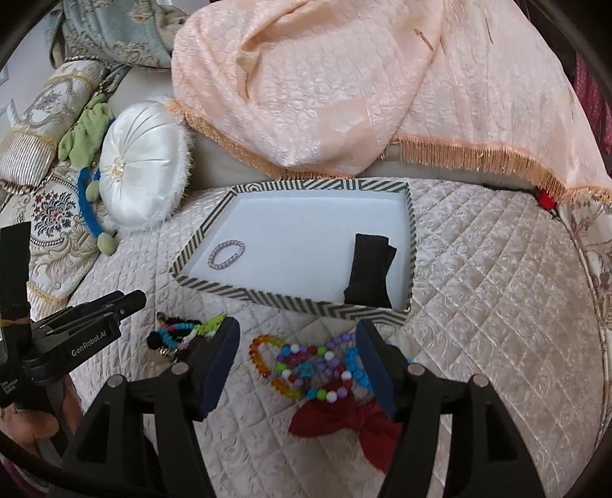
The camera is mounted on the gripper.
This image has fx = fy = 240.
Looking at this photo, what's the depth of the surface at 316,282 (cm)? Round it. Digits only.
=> 28
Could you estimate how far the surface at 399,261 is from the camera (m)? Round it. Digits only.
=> 0.27
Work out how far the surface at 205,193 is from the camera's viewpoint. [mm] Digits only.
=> 586
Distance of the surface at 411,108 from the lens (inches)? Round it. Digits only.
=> 12
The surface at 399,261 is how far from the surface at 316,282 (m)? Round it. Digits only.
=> 0.11
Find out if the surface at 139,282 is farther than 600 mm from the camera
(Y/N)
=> N
